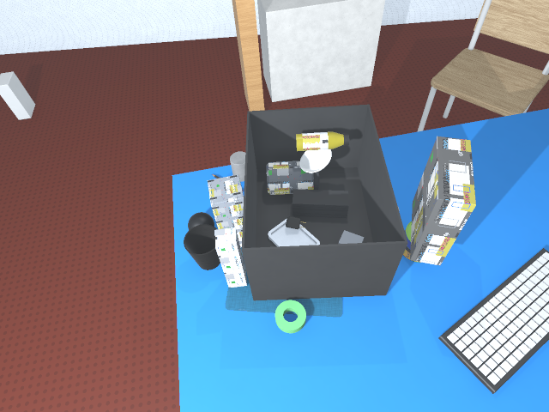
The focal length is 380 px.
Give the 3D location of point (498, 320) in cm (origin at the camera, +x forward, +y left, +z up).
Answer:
(78.9, -46.9, -24.0)

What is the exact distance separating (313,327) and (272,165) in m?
0.421

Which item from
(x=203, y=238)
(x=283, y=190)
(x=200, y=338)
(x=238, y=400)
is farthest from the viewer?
(x=283, y=190)

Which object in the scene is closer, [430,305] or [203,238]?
[430,305]

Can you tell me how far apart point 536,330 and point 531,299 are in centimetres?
6.5

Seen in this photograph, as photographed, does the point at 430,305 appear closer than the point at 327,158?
Yes

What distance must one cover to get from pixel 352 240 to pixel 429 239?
0.661ft

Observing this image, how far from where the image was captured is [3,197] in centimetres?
217.9

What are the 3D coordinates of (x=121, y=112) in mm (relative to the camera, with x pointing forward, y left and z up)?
(2610, 1060, 644)

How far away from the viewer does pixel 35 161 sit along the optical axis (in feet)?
7.718

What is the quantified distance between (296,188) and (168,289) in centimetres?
104.5

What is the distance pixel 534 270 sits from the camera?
850 millimetres

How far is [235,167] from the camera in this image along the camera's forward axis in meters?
1.044

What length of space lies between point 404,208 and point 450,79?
3.977ft

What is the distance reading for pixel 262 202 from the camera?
103.2cm

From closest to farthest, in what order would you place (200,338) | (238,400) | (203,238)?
(238,400) → (200,338) → (203,238)

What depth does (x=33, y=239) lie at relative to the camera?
1.987 m

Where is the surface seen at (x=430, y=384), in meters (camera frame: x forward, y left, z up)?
(0.735, -0.303, -0.347)

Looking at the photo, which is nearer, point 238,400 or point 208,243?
point 238,400

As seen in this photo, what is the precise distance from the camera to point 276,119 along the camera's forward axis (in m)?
0.950

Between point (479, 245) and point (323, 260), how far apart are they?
0.449 metres

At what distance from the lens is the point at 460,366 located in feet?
2.464

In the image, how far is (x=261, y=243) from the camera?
0.950 m
